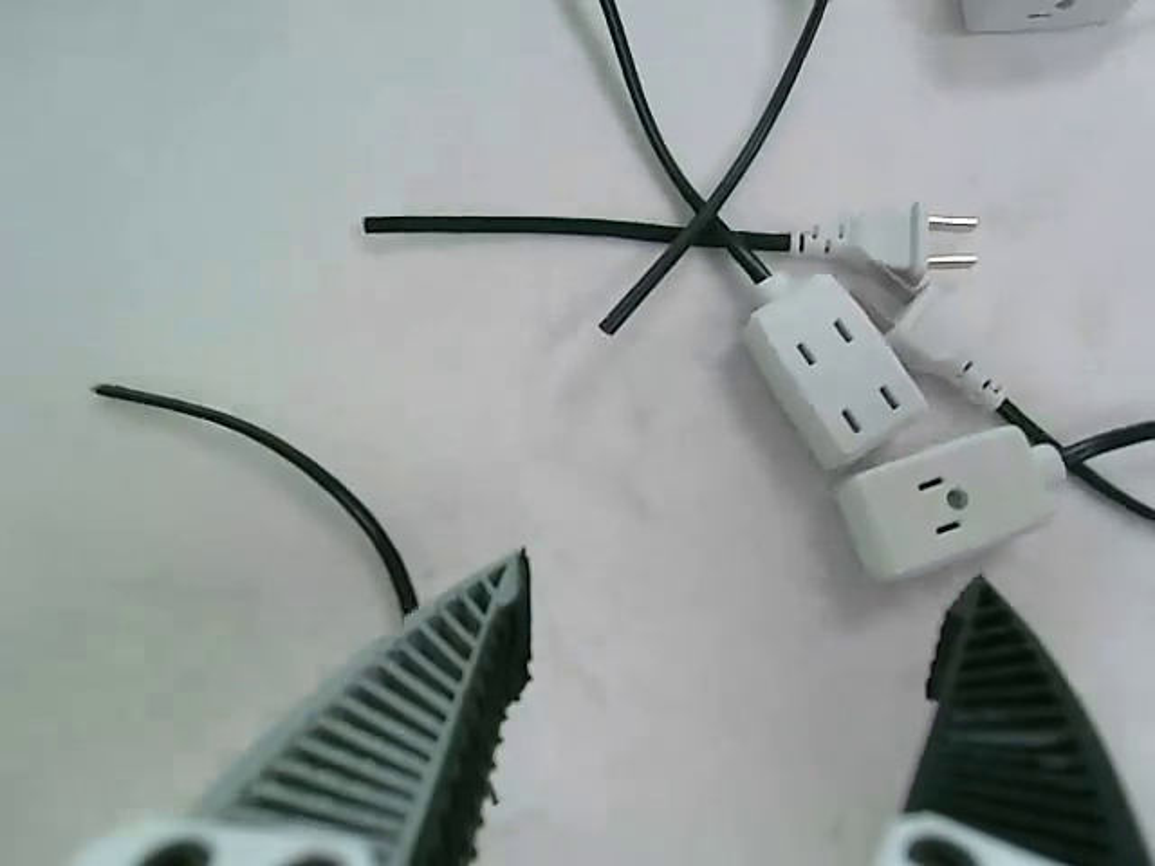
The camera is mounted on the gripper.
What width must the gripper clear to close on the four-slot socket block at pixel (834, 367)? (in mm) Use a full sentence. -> Measured across, the four-slot socket block at pixel (834, 367) comes to 33 millimetres.
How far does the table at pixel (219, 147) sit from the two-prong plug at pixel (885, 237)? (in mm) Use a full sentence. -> Between the two-prong plug at pixel (885, 237) and the table at pixel (219, 147), the distance is 210 millimetres.
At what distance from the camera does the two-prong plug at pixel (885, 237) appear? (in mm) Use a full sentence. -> The two-prong plug at pixel (885, 237) is at a depth of 234 millimetres.
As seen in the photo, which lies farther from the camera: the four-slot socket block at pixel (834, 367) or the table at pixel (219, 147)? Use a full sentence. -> Given the four-slot socket block at pixel (834, 367) and the table at pixel (219, 147), the farther one from the lens is the table.
